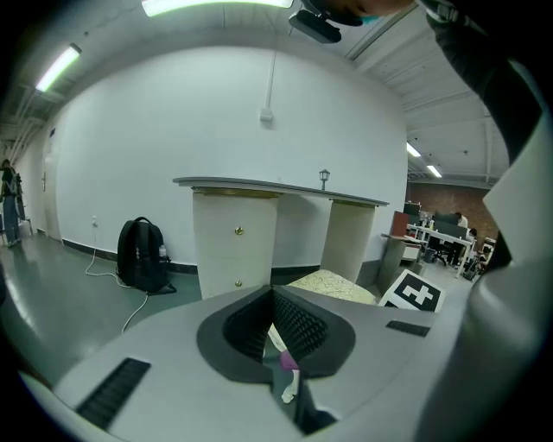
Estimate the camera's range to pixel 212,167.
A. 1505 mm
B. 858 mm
B. 858 mm
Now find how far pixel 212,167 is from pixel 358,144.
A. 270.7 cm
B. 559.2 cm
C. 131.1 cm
C. 131.1 cm
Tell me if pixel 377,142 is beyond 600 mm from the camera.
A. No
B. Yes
B. Yes
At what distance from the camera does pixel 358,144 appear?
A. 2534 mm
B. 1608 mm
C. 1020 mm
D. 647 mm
C. 1020 mm
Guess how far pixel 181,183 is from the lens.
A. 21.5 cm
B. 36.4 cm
B. 36.4 cm
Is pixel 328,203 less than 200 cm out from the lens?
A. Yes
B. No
A. Yes
